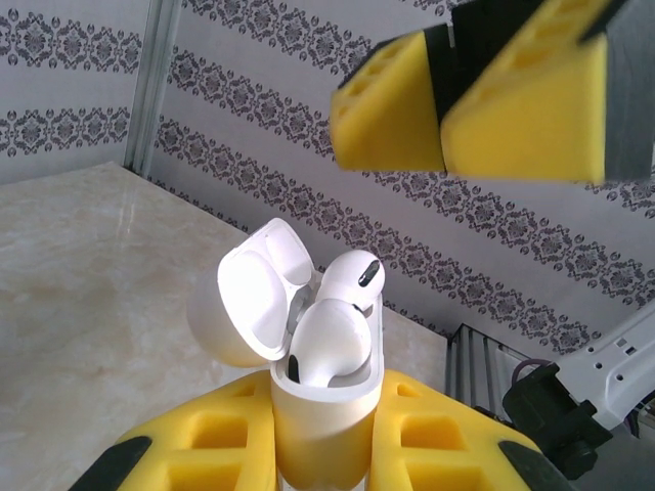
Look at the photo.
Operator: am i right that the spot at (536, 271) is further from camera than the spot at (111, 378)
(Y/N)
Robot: Y
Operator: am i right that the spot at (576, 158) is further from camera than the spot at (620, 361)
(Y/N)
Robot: N
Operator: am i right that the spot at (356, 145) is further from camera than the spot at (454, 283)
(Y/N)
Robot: N
